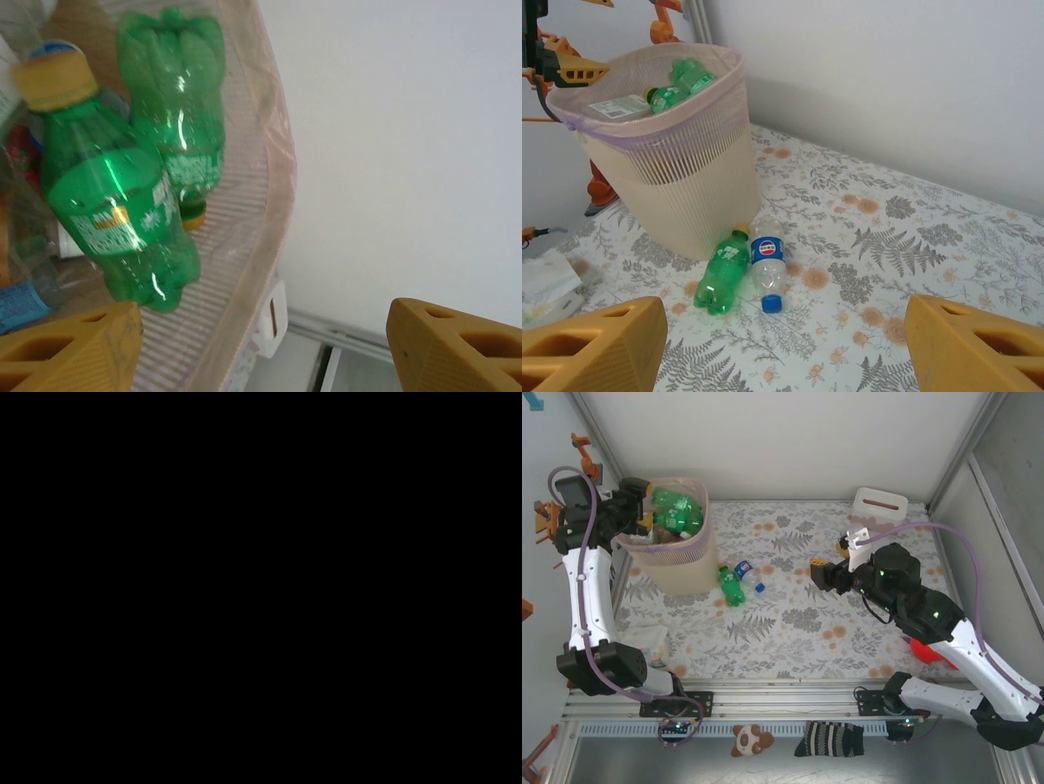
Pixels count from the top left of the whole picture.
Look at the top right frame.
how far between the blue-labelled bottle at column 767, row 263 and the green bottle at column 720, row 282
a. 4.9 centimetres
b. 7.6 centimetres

b. 7.6 centimetres

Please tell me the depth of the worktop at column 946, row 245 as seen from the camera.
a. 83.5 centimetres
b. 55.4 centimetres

b. 55.4 centimetres

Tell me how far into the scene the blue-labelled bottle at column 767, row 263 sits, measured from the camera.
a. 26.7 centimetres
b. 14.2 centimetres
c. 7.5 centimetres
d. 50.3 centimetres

d. 50.3 centimetres

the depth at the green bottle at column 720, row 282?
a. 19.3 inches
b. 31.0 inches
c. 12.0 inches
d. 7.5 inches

a. 19.3 inches

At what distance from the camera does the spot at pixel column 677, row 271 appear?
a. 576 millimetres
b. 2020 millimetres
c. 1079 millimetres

a. 576 millimetres

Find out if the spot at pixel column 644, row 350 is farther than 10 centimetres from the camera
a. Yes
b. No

b. No

